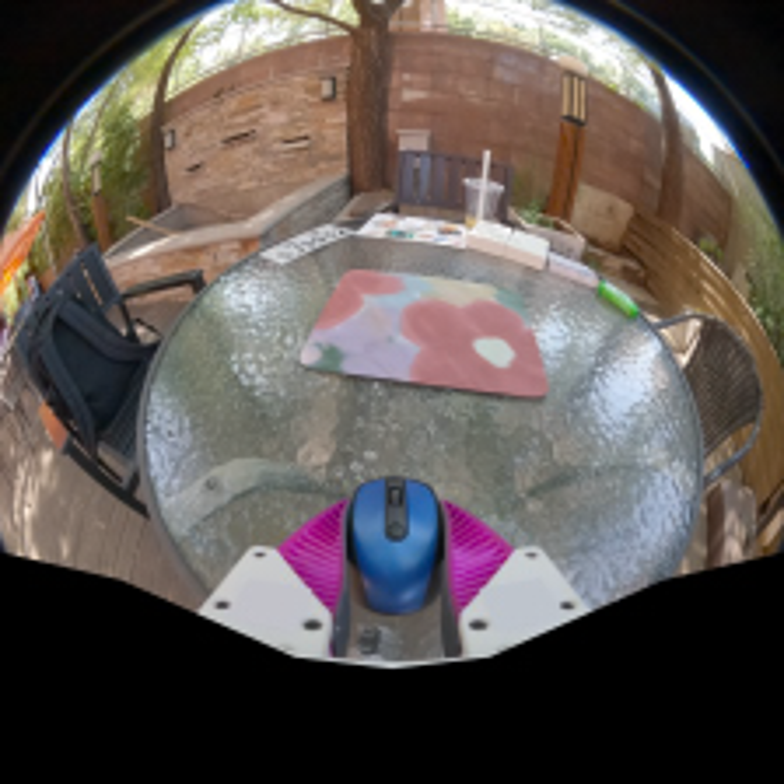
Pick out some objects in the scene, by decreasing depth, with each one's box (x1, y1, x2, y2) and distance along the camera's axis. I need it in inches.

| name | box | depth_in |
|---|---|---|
| black patio chair | [392, 150, 514, 224] | 40.7 |
| clear plastic cup | [466, 178, 504, 228] | 20.1 |
| white box | [466, 220, 511, 256] | 19.3 |
| white box | [504, 231, 550, 270] | 18.8 |
| white box | [546, 252, 598, 287] | 18.2 |
| green marker | [598, 280, 640, 318] | 16.7 |
| floral mouse pad | [301, 270, 546, 399] | 13.2 |

